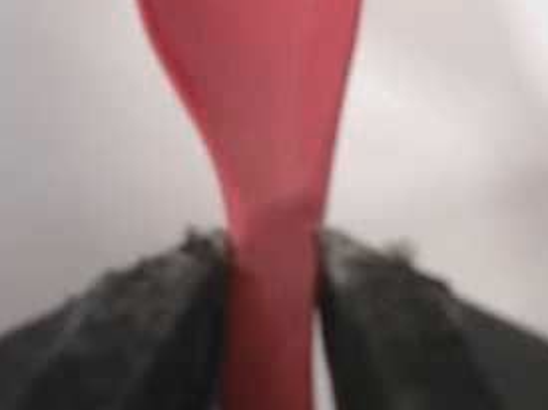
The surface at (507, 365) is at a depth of 9.8 centimeters.
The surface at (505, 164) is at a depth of 21.8 centimeters.
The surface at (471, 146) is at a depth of 22.2 centimeters.
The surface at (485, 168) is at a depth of 21.9 centimeters.
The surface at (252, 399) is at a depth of 15.4 centimeters.
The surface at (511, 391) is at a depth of 9.2 centimeters.
